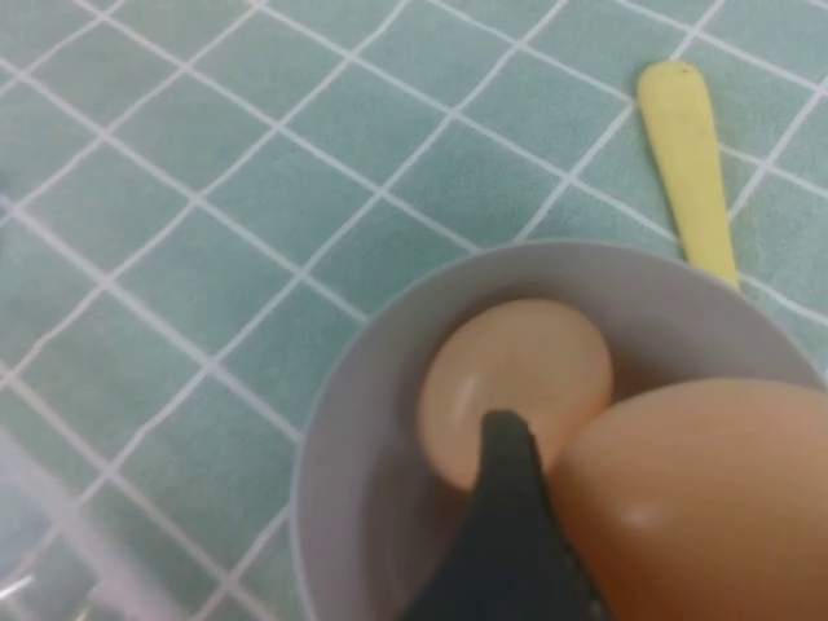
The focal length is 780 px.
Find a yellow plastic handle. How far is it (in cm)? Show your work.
Pixel: (688, 152)
Endpoints: (663, 185), (720, 170)
Apparent size = sqrt((720 - 663)**2 + (185 - 170)**2) = 59 px
Real size ~ 1.9 cm
Distance = focal length * real size / apparent size = 780 * 1.9 / 59 = 25.1 cm
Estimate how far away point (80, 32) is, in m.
0.336
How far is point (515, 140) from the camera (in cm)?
28.5
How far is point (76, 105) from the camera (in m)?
0.315
